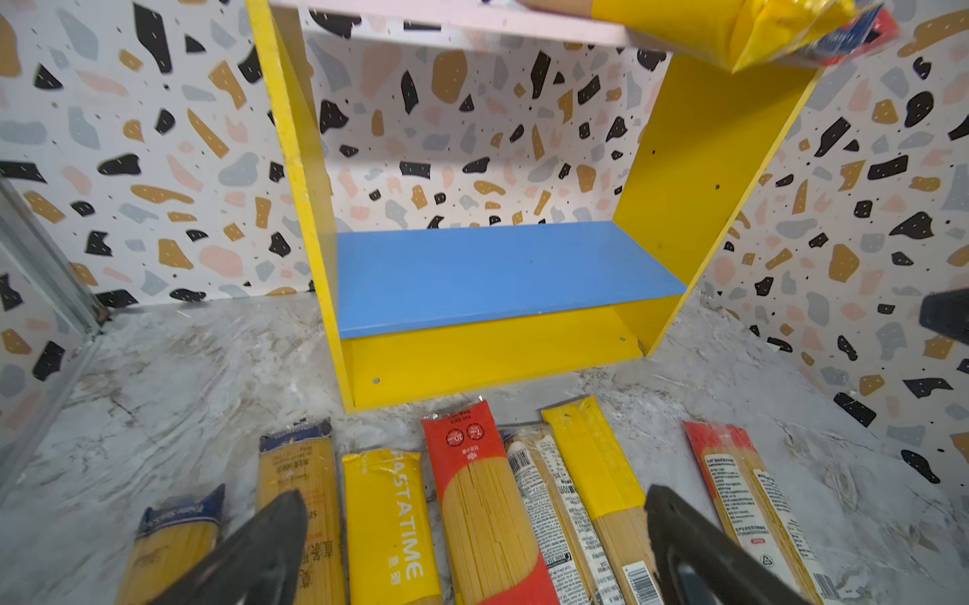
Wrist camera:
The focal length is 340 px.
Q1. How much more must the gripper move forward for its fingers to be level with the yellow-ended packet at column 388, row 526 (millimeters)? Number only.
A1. 157

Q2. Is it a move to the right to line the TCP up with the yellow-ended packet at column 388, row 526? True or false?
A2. false

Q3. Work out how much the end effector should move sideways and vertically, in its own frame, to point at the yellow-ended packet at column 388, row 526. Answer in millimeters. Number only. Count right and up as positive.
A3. -87, -238

